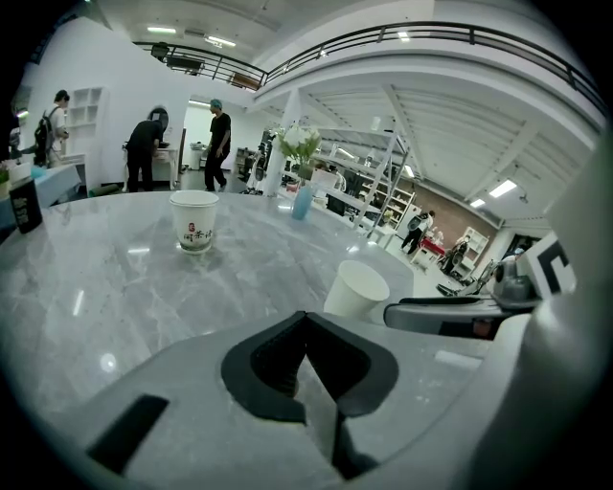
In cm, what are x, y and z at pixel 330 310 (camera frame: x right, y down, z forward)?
(3.2, 9.1, 17.9)

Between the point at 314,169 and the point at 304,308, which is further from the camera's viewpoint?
the point at 314,169

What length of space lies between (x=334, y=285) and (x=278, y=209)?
423mm

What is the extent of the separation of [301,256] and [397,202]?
610.1 centimetres

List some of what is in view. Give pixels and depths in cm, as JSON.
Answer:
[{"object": "plain white cup", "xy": [356, 289], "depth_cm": 15.3}, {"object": "printed cup", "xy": [194, 221], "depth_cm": 17.5}]

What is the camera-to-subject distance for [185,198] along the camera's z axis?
0.180m

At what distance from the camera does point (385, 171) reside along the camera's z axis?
1503 mm

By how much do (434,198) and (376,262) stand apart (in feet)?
20.316

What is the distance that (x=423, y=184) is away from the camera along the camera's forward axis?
14.367 feet

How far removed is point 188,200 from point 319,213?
0.536m

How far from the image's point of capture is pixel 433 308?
0.088 m

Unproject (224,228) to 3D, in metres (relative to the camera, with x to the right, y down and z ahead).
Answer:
(-0.185, -0.030, 0.303)

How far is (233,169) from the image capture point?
15.221 feet

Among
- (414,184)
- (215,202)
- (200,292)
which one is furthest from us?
(414,184)

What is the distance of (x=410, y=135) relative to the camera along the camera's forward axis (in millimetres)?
2399

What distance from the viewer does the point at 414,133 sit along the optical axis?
7.775 feet

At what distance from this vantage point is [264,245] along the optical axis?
29.8 cm

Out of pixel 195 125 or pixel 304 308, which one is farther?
pixel 195 125
